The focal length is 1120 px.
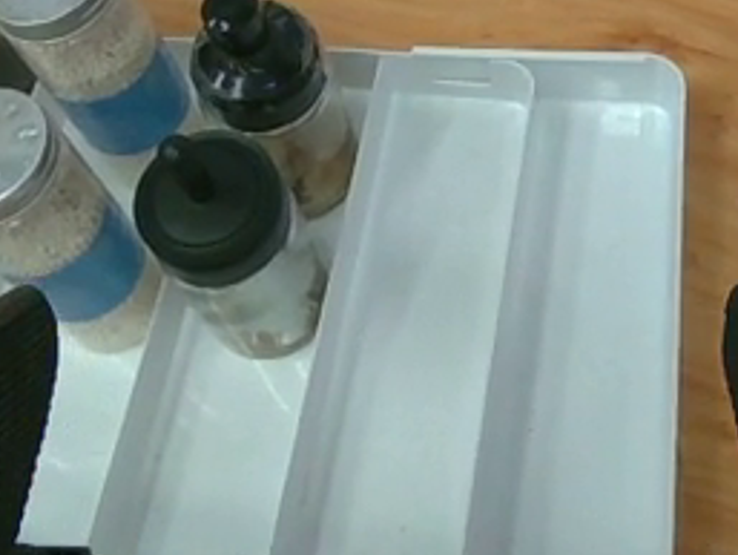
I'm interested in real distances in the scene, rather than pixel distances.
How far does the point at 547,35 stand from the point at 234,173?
22.4 centimetres

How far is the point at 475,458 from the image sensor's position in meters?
0.50

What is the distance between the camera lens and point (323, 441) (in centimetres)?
52.1

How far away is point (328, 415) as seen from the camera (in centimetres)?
52.6

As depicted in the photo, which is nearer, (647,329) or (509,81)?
(647,329)

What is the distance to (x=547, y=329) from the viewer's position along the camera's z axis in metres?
0.53

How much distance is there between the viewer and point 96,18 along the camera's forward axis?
46.9 cm

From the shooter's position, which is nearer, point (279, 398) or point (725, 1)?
point (279, 398)

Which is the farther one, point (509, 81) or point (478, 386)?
point (509, 81)

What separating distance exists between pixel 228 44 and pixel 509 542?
24.3 centimetres

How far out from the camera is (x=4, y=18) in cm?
46.3

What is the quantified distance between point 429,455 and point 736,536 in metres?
0.14

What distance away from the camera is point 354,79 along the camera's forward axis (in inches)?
22.93

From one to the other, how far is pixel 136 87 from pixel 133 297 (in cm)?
9.8

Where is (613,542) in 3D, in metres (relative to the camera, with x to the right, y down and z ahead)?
(0.104, 0.111, 0.482)

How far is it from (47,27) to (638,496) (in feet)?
1.05

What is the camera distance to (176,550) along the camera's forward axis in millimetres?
513

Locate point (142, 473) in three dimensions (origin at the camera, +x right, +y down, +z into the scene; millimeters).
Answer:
(-104, 89, 530)

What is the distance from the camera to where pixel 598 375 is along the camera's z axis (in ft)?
1.68

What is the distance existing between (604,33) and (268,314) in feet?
0.80

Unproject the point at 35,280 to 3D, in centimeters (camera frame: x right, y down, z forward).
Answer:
(-14.2, 0.0, 48.1)
